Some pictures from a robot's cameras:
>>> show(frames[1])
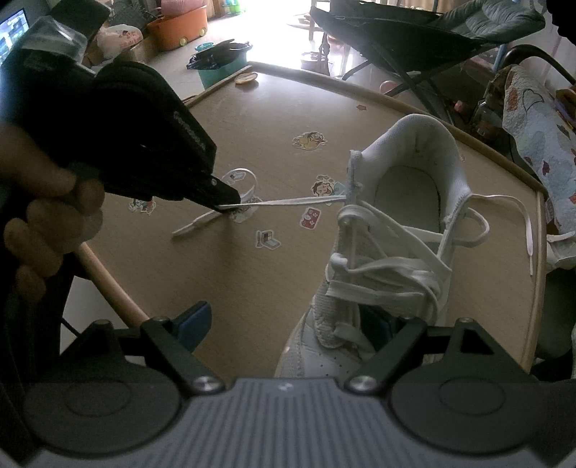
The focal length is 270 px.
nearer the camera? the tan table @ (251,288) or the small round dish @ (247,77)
The tan table.
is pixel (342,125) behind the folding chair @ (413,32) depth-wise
No.
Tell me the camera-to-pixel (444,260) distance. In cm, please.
Approximately 11.9 cm.
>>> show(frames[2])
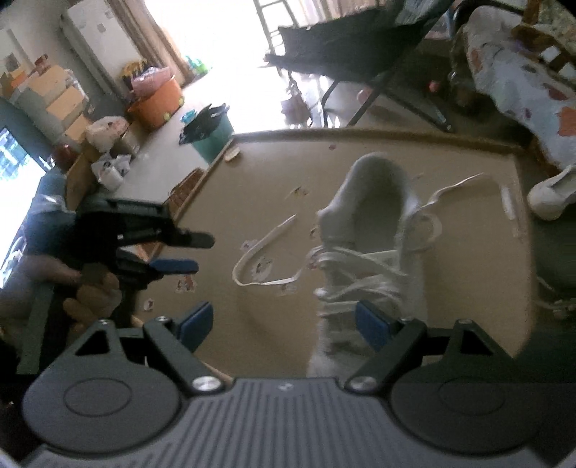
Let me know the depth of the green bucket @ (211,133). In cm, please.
Approximately 103.3 cm.
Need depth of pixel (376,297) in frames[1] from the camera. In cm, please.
Approximately 11.6 cm.
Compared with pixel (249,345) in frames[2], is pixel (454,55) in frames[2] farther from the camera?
Yes.
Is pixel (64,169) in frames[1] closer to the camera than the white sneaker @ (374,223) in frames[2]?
Yes.
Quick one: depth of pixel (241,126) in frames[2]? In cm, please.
Approximately 147.7 cm.
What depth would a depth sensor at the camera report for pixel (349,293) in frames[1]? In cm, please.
Approximately 12.0 cm.
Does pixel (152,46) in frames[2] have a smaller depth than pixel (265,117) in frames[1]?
No.
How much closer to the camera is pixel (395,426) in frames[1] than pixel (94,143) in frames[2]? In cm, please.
159.0 cm.
